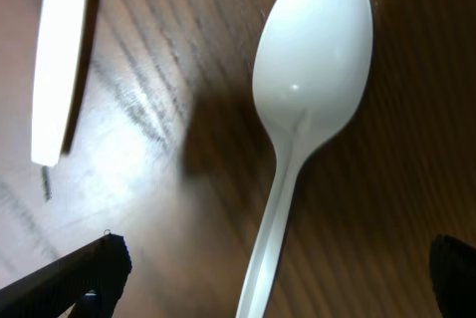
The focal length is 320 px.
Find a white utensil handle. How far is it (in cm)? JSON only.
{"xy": [265, 256], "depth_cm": 13.1}
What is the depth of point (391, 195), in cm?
12.7
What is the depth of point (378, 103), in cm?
11.4
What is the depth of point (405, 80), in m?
0.112
